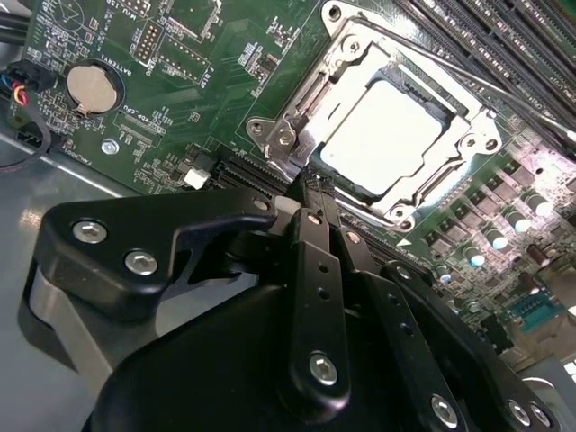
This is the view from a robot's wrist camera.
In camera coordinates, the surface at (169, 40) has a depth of 14.1 centimetres.
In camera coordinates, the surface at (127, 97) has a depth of 15.4 centimetres.
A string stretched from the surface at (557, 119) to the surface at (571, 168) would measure 3.0 centimetres.
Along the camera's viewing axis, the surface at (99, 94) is 14.8 centimetres out.
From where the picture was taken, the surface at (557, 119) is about 15.8 centimetres away.
